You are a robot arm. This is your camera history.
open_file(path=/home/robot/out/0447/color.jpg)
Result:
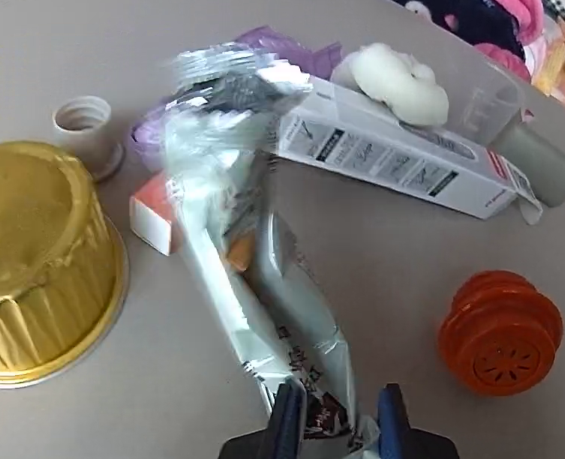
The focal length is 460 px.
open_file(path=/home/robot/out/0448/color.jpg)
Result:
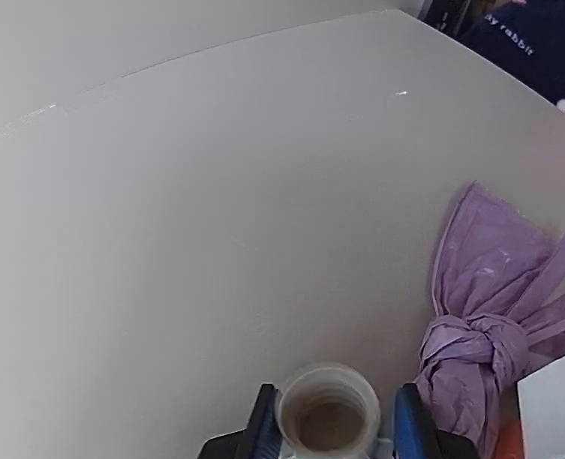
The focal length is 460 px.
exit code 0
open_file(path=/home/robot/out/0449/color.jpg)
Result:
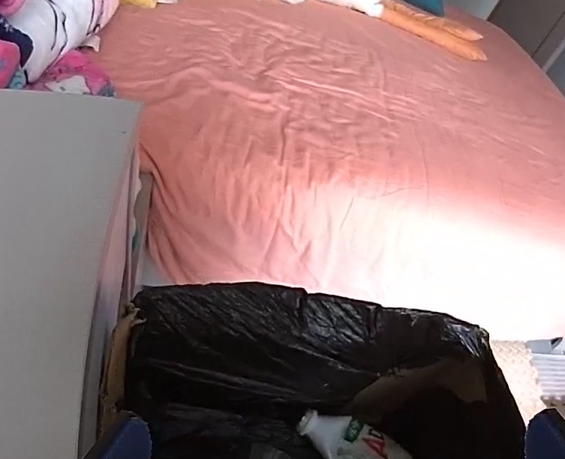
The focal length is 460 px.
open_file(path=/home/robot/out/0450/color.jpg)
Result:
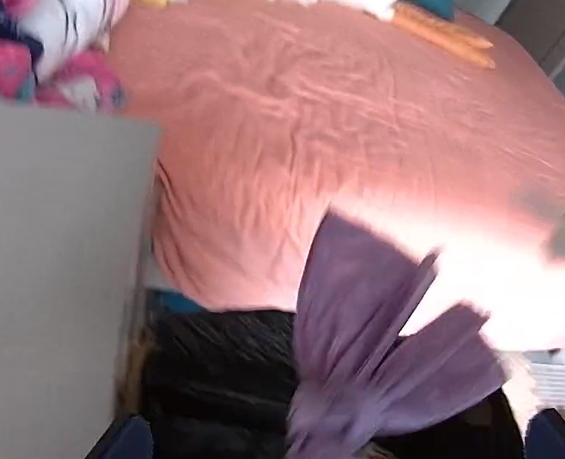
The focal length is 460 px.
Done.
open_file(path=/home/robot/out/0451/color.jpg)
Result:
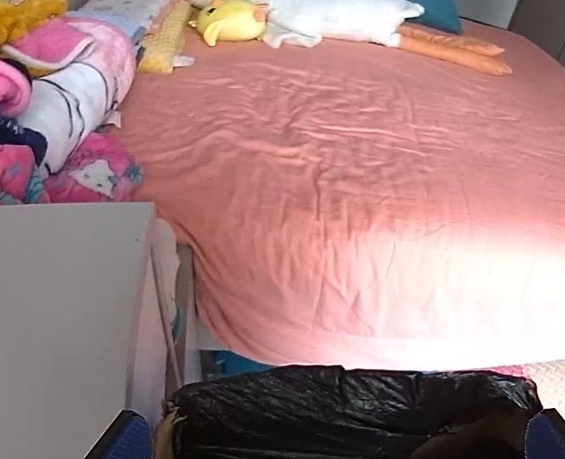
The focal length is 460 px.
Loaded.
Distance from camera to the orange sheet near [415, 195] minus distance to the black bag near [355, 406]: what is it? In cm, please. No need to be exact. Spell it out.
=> fifty centimetres
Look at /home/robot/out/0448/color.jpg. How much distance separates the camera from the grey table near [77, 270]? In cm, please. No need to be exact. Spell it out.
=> fourteen centimetres
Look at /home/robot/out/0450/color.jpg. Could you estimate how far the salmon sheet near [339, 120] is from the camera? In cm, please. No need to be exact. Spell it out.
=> ninety-three centimetres
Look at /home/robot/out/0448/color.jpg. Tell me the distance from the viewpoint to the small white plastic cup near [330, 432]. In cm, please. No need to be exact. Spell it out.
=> eleven centimetres
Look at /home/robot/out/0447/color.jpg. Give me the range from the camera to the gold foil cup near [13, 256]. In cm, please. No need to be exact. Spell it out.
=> eleven centimetres
